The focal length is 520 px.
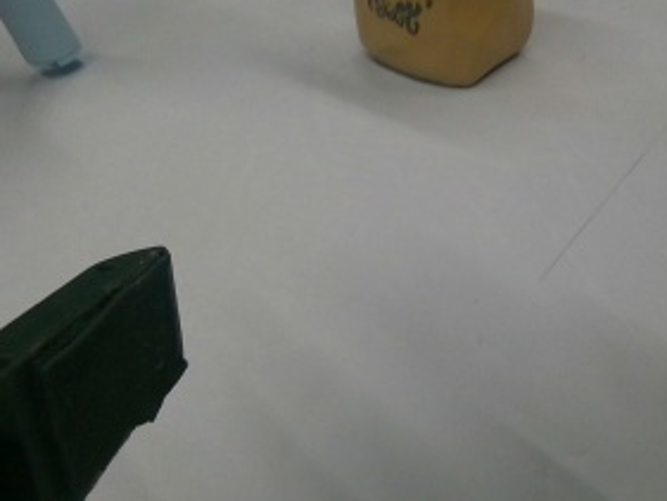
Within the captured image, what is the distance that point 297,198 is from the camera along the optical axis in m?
0.199

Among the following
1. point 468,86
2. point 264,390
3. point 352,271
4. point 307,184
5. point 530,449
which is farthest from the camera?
point 468,86

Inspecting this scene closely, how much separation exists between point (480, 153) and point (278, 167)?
8.1 cm

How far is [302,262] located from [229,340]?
3.5 cm

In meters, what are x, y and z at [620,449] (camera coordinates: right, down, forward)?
(0.067, 0.047, 0.114)

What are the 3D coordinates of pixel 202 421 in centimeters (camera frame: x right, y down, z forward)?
(-3.4, 4.6, 14.2)

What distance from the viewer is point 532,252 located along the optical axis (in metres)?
0.159

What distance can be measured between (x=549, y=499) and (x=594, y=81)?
182 mm

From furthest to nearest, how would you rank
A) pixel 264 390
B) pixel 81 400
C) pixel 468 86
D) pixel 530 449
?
pixel 468 86
pixel 264 390
pixel 530 449
pixel 81 400

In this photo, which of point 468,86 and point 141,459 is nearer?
point 141,459

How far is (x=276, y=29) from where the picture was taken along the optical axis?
30.9 centimetres

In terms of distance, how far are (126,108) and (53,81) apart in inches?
2.66

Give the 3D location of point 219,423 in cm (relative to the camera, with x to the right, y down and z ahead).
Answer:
(-3.0, 4.6, 14.1)

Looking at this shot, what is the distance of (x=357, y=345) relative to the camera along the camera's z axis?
14.9 centimetres

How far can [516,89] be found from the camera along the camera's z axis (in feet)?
0.736

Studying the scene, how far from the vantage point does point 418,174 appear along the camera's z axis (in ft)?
0.642

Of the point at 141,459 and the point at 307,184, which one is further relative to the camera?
the point at 307,184

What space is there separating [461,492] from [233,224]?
0.122 meters

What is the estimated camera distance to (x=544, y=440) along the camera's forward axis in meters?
0.120

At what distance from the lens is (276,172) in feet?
0.696

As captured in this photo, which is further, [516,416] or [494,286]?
[494,286]

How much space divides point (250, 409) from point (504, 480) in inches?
2.66

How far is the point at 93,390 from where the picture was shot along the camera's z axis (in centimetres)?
6.9
